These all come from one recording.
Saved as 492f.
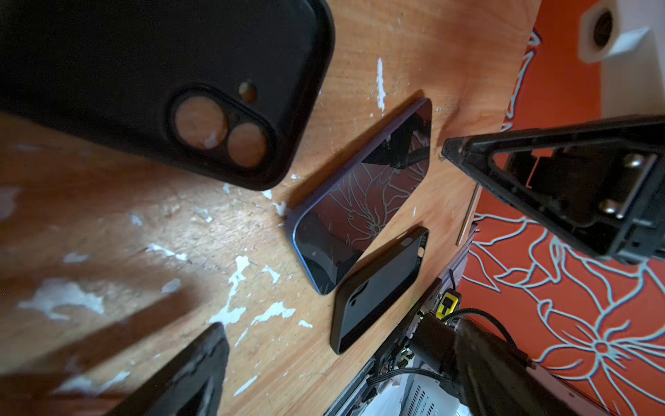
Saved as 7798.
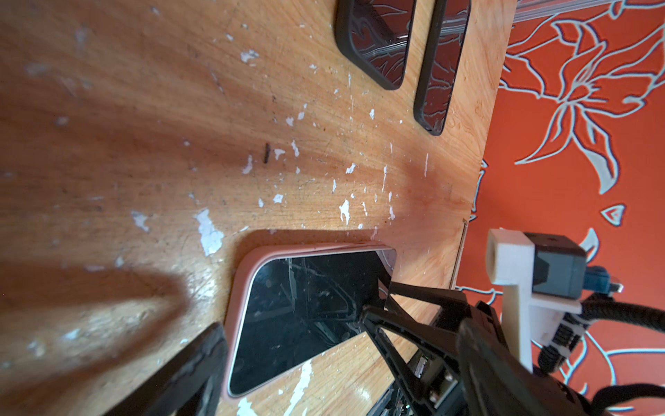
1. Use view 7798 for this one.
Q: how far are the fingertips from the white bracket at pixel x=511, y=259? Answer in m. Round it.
0.12 m
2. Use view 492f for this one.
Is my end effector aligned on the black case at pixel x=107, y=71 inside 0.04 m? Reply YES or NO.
NO
